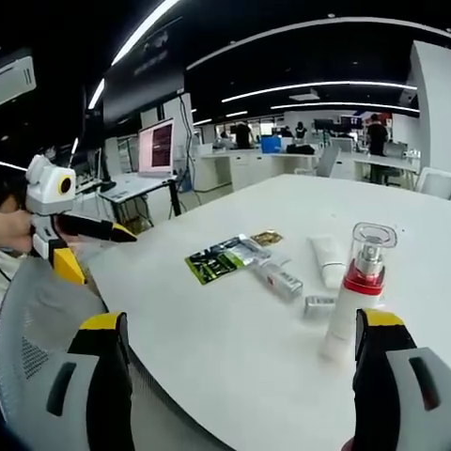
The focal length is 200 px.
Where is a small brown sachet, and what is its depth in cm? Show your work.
Pixel: (268, 237)
Edge pixels: (256, 241), (279, 234)
Apparent span = √((279 − 256)² + (241 − 234)²) = 24 px
Real span ≈ 6.3 cm
Depth = focal length × real span ÷ apparent span = 200 × 6.3 ÷ 24 = 52.5 cm
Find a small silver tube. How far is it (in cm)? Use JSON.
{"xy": [319, 303], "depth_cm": 24.3}
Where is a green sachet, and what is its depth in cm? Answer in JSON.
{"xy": [216, 261], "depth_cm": 41.5}
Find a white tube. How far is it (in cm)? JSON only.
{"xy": [327, 258], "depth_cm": 33.7}
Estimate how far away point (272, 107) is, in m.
4.979
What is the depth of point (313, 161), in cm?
250.2
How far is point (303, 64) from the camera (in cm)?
291.5
